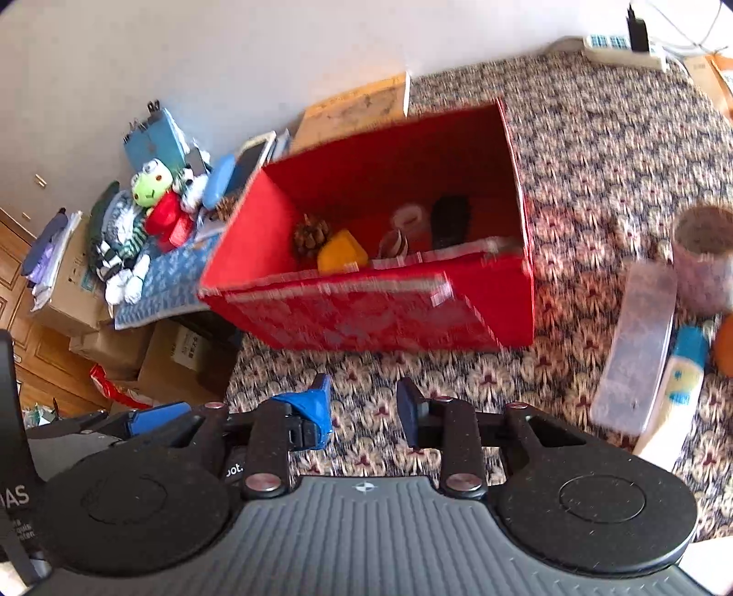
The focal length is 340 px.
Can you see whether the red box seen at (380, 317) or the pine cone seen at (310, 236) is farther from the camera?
the pine cone

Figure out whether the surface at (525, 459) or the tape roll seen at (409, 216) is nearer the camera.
the surface at (525, 459)

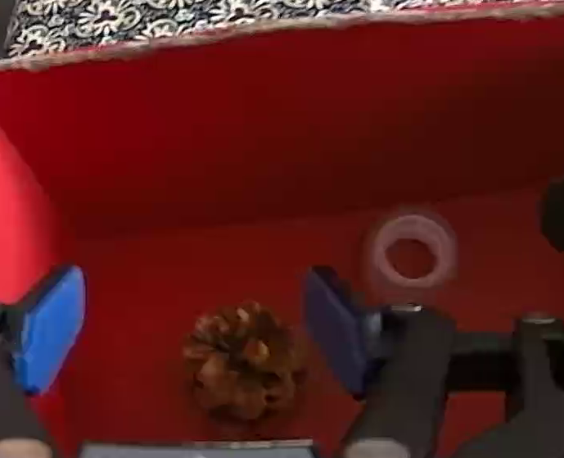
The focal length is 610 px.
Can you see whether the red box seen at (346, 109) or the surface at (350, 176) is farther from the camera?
the surface at (350, 176)

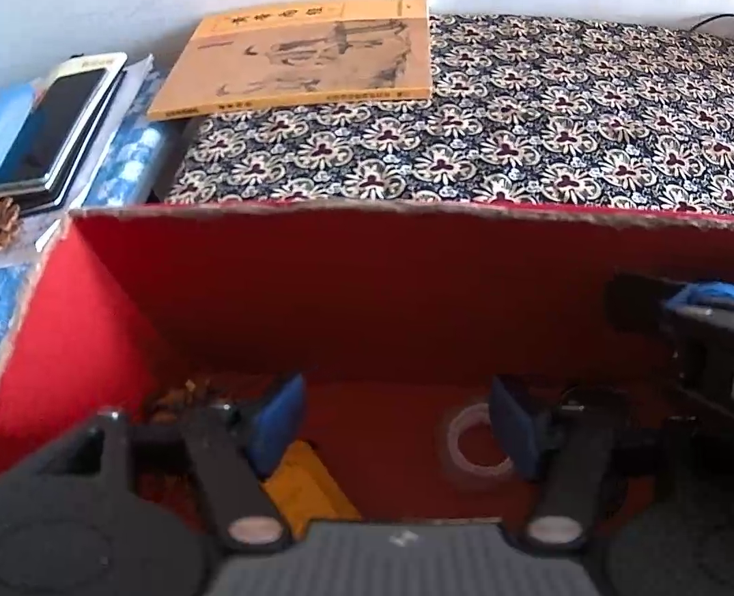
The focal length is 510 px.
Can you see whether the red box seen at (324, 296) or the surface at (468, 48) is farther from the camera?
the surface at (468, 48)

